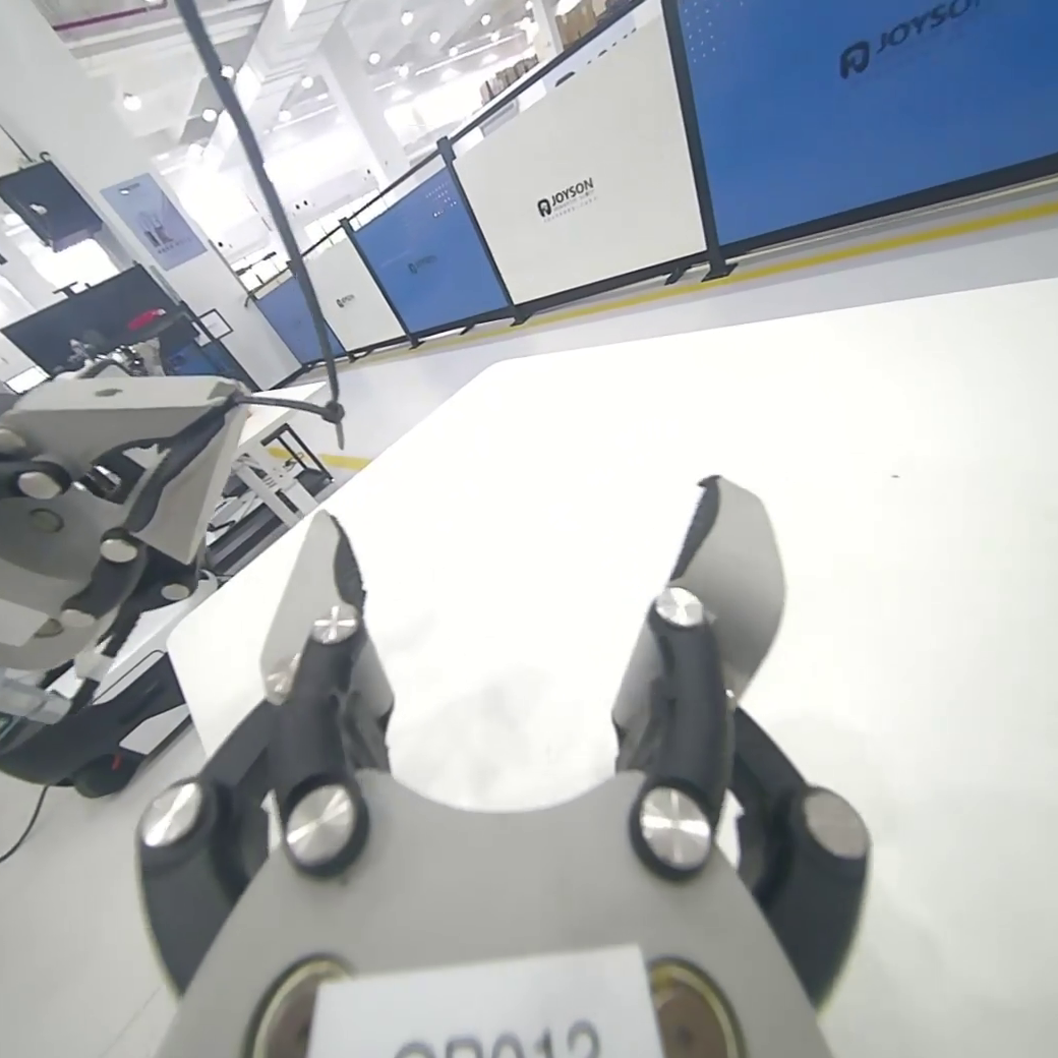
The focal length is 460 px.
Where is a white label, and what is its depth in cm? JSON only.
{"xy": [577, 1012], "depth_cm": 4.5}
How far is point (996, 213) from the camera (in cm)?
142.6
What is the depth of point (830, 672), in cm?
19.8
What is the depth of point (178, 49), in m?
3.436
